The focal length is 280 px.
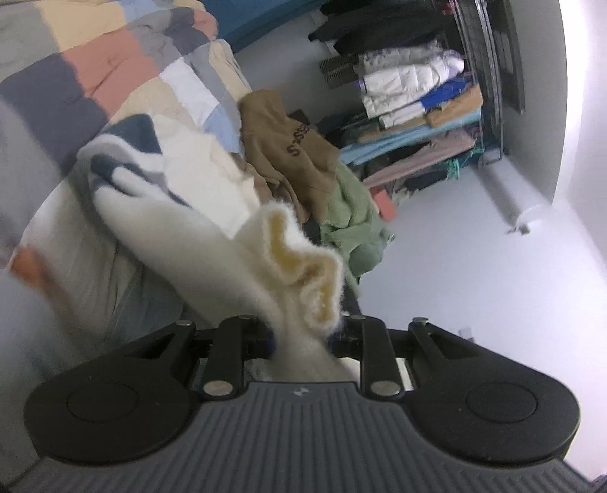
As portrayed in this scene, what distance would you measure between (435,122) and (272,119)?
1.44m

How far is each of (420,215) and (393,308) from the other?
0.98m

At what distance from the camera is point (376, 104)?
1.65 m

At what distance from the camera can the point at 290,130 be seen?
1.03 m

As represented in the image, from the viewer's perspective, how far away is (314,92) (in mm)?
2559

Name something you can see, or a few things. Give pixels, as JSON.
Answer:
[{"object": "fleece", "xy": [197, 197]}]

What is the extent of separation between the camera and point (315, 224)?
101.4 cm

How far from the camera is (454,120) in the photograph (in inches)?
72.16

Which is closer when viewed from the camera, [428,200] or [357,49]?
[357,49]

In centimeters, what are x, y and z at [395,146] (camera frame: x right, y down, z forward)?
(69.2, -72.2, 202.3)

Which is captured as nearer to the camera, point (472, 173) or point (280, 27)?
point (280, 27)

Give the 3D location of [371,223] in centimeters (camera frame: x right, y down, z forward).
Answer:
(29.4, -7.4, 122.6)

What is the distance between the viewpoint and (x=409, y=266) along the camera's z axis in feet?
7.75

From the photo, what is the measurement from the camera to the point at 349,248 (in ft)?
3.69

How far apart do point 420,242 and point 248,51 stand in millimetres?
2447

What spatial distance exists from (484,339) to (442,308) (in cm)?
43.5

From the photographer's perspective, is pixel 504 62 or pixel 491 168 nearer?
pixel 504 62

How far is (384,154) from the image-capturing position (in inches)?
88.83
